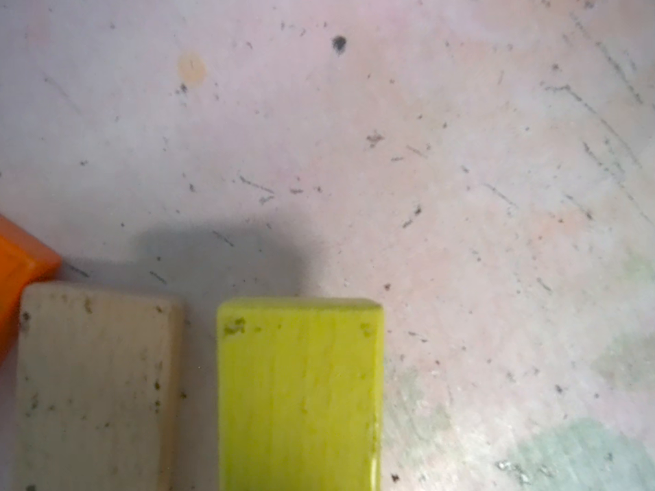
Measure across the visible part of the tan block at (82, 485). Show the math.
Physical size ≈ 2.9 cm
Opposite edges: (12, 481), (169, 490)
Size in pixels = √((169 - 12)² + (490 - 481)²) = 157 px
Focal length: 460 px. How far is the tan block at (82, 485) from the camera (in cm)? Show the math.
Distance = focal length × physical size / size in pixels = 460 × 2.9 / 157 = 8.5 cm
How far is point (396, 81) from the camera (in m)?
0.100
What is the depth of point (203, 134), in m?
0.097
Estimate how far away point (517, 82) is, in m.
0.103
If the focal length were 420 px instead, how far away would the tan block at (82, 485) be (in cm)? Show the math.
Distance = focal length × physical size / size in pixels = 420 × 2.9 / 157 = 7.8 cm
